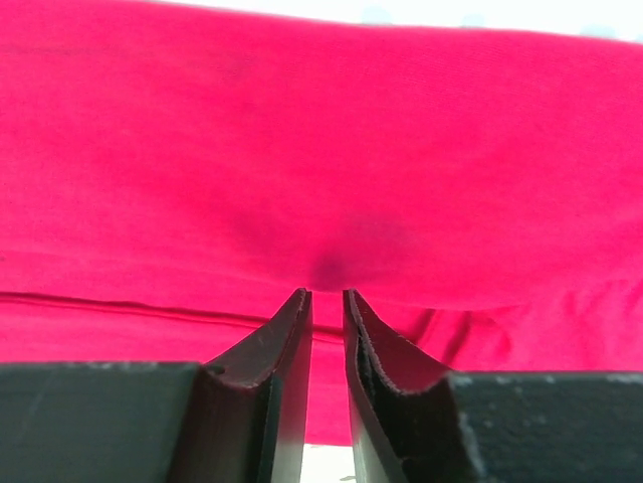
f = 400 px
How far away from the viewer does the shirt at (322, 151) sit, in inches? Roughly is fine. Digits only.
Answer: 5
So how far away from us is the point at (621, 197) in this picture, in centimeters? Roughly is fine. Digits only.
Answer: 15
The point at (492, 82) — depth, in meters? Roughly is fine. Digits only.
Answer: 0.12
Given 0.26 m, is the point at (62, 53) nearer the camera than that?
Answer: yes
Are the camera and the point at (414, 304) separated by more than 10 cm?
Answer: yes
